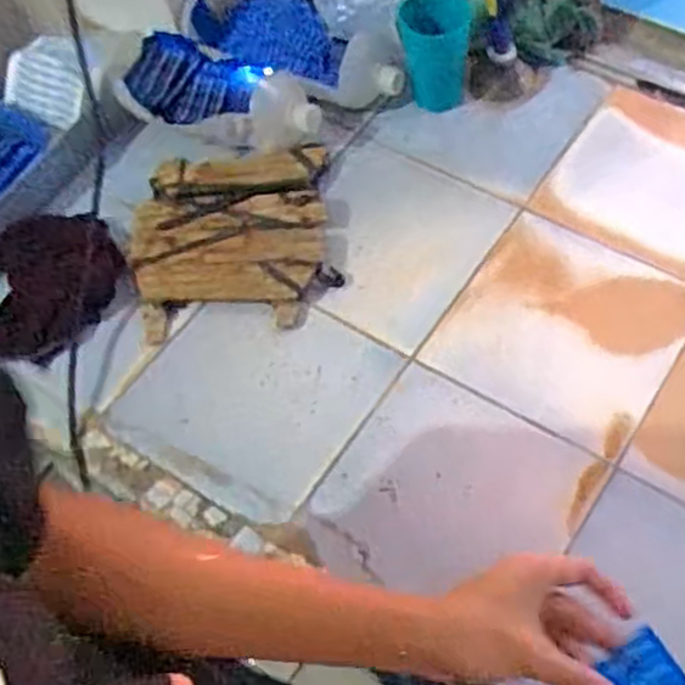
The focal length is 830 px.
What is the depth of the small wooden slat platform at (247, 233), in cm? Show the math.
Edge pixels: (125, 257), (327, 233)
Physical size ≈ 19.6 cm
Apparent size = sqrt((327 - 125)^2 + (257 - 233)^2) = 203 px
Distance = focal length * physical size / apparent size = 830 * 19.6 / 203 = 80.1 cm
